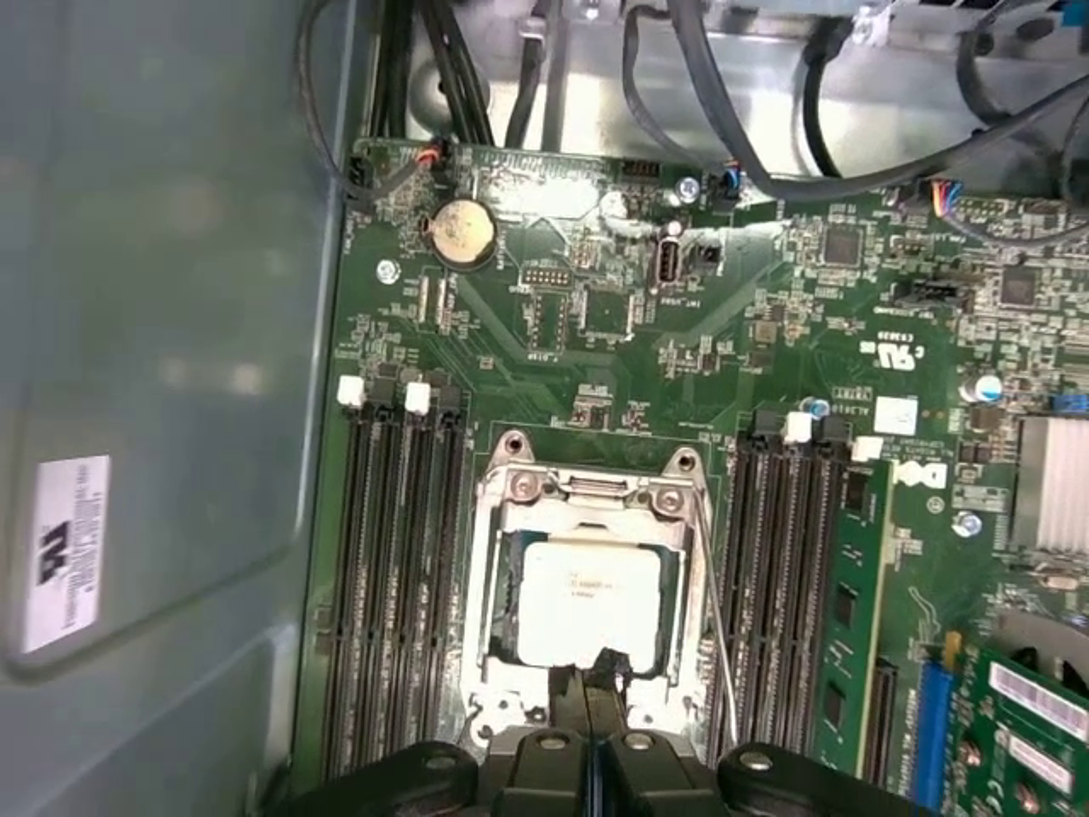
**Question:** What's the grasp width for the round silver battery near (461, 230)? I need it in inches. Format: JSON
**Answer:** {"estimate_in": 0.9}

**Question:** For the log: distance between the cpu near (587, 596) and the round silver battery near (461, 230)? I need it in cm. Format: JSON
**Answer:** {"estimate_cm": 12.3}

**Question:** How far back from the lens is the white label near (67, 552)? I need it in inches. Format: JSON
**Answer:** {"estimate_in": 4.4}

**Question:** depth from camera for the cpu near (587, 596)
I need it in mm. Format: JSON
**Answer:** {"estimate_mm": 213}

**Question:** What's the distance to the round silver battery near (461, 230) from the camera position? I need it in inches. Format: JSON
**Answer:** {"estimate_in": 8.5}

